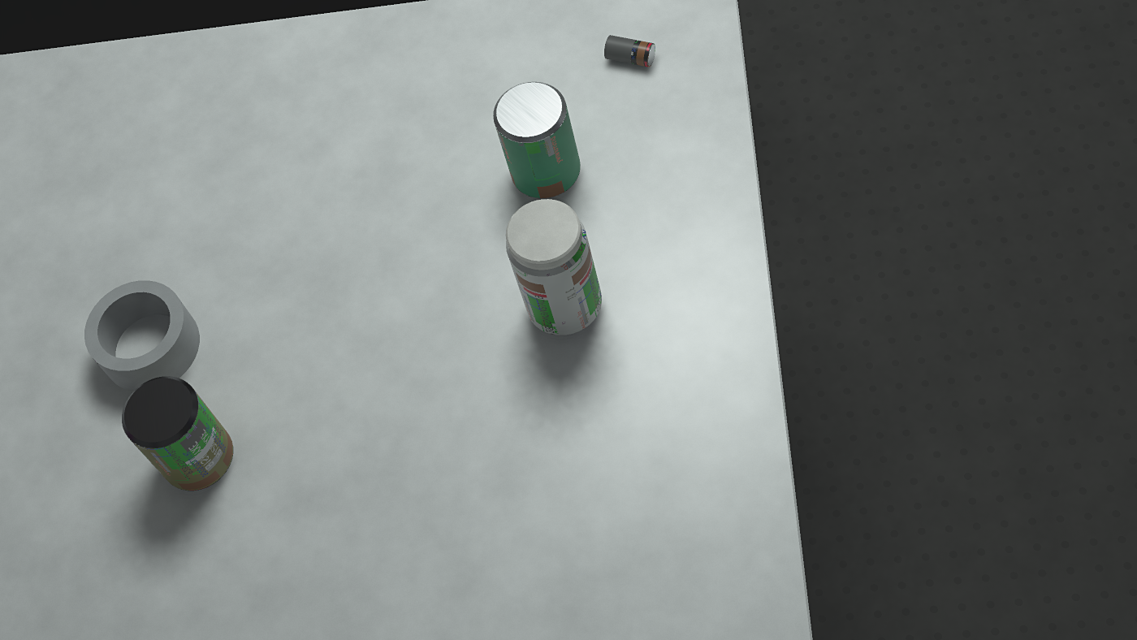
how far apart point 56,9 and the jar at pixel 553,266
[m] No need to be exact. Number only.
1.1
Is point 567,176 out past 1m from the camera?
yes
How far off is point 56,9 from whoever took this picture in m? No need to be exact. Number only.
2.2
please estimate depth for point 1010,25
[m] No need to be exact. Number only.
2.5
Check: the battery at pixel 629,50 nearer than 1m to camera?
no
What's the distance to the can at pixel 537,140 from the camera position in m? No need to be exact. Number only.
1.6
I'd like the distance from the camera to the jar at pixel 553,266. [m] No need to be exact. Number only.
1.5
